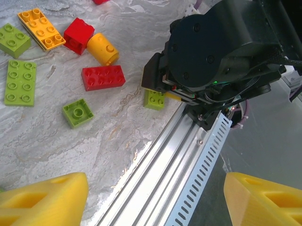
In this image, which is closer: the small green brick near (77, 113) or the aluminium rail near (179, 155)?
The small green brick.
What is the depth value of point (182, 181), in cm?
32.9 centimeters.
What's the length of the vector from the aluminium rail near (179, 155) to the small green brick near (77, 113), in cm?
19.1 centimeters.
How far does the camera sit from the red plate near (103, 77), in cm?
29.3 centimeters.
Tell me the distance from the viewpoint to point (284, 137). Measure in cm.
51.6 centimeters.
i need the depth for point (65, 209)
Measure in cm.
7.3 centimeters.
